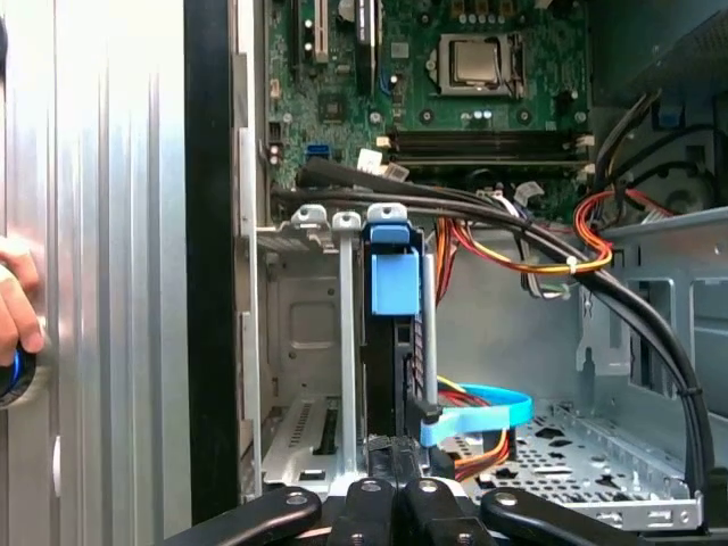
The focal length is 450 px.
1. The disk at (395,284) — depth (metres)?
It's 0.197m away.
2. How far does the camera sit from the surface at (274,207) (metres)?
It's about 0.324m away.
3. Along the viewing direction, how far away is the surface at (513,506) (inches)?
I'd estimate 4.0in.
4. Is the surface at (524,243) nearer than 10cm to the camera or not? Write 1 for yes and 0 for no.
0
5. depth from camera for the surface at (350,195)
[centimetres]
26.9cm or so.
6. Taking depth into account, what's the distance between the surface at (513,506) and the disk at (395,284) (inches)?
They're about 4.3in apart.
